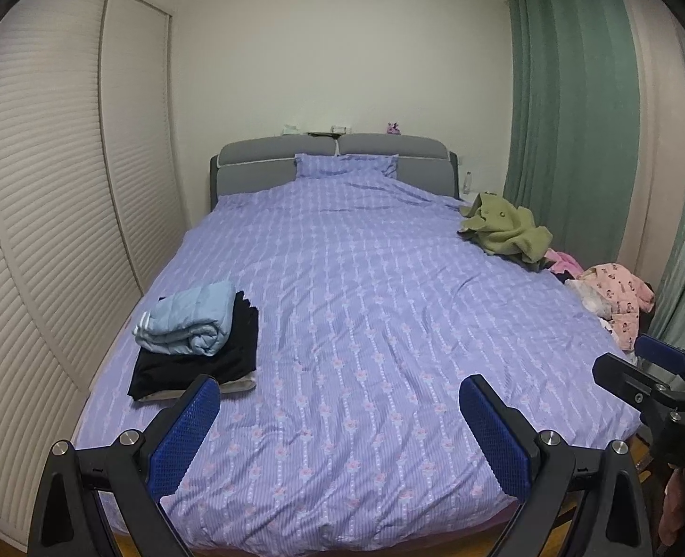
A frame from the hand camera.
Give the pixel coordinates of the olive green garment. (503, 229)
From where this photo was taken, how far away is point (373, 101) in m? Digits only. 2.02
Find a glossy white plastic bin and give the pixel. no glossy white plastic bin in this image
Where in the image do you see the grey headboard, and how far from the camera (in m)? (276, 148), 1.94 m
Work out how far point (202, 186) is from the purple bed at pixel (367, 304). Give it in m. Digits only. 2.11
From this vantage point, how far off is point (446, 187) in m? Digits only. 2.06
